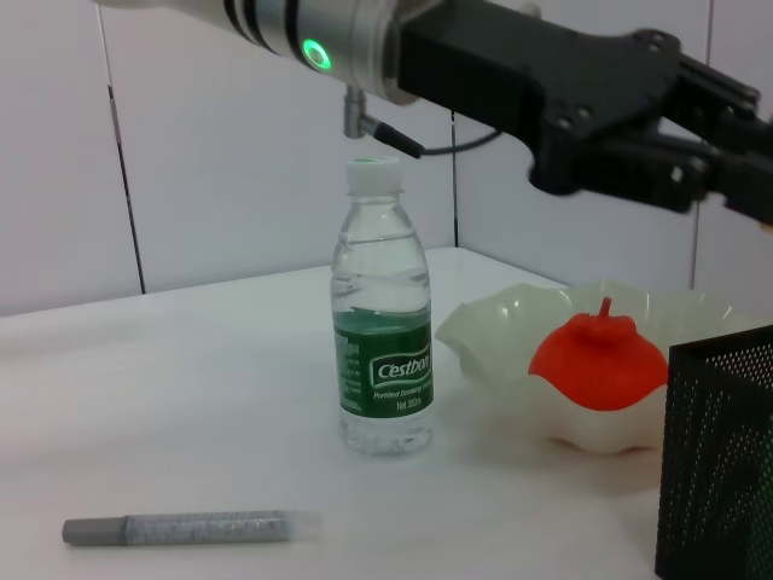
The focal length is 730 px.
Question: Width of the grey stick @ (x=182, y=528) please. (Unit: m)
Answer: 0.015 metres

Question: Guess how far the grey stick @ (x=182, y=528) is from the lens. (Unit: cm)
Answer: 36.9 centimetres

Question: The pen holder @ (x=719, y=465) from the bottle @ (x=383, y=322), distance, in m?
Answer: 0.192 metres

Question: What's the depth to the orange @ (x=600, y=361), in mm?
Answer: 440 millimetres

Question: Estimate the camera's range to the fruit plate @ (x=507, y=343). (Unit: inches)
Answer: 21.6 inches

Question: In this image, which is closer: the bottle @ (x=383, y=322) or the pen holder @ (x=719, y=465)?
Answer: the pen holder

